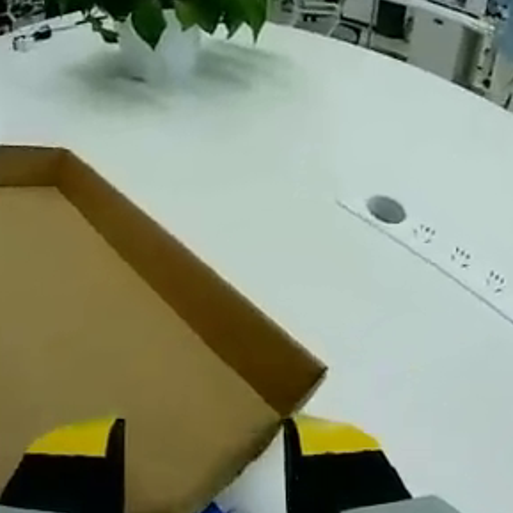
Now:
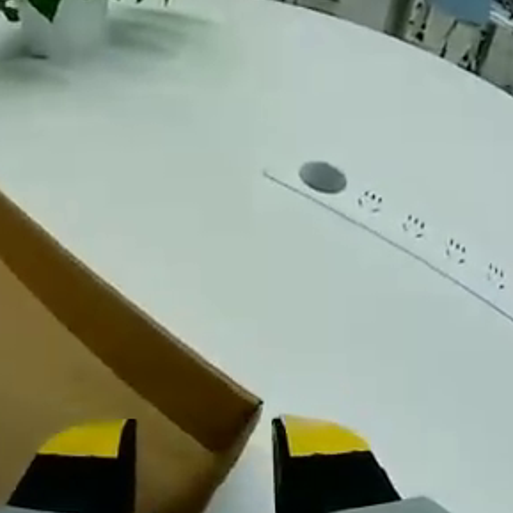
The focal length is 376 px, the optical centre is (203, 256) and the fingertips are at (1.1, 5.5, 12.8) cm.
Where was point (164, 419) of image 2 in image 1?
[239, 381]
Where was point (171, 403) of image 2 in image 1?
[249, 368]
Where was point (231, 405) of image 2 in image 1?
[303, 369]
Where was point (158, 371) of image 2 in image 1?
[246, 342]
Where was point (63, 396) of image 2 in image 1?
[161, 364]
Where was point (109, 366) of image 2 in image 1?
[202, 339]
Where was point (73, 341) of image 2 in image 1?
[176, 319]
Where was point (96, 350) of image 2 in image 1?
[195, 326]
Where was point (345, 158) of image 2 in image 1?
[406, 192]
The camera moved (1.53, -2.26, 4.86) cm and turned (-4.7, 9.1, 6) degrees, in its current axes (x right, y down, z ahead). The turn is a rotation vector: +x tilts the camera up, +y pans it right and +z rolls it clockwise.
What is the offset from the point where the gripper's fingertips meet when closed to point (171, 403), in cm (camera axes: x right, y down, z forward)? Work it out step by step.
In image 1: (249, 368)
Lens distortion: small
Without the rotation = (249, 368) rotated by (4.7, -9.1, -6) degrees = (198, 332)
Shift in y = 332 - 403 = -71 px
Pixels from centre = 332 - 256 = 76 px
Depth = (focal length * move down - pixels from centre * move ahead) / shift = (376 * (-2.26) - 76 * 4.86) / (-71) = (-849.76 - 369.36) / (-71) = -1219.12 / (-71) = 17.2 cm
Right of the camera: about -1.5 cm
Down from the camera: about 7.2 cm
From the fingertips = (right, down, depth) - fingertips = (-1.5, 7.2, 17.2) - (1.1, 5.5, 12.8) = (-2.6, 1.7, 4.4) cm
Between the fingers? no
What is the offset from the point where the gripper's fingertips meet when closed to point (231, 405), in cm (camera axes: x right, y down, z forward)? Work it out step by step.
In image 1: (303, 369)
Lens distortion: small
Without the rotation = (303, 369) rotated by (4.7, -9.1, -6) degrees = (249, 326)
Shift in y = 326 - 405 = -79 px
Pixels from centre = 326 - 256 = 70 px
Depth = (focal length * move down - pixels from centre * move ahead) / shift = (376 * (-2.26) - 70 * 4.86) / (-79) = (-849.76 - 340.2) / (-79) = -1189.96 / (-79) = 15.1 cm
Right of the camera: about 1.2 cm
Down from the camera: about 6.4 cm
From the fingertips = (right, down, depth) - fingertips = (1.2, 6.4, 15.1) - (1.1, 5.5, 12.8) = (0.1, 0.9, 2.3) cm
Between the fingers? no
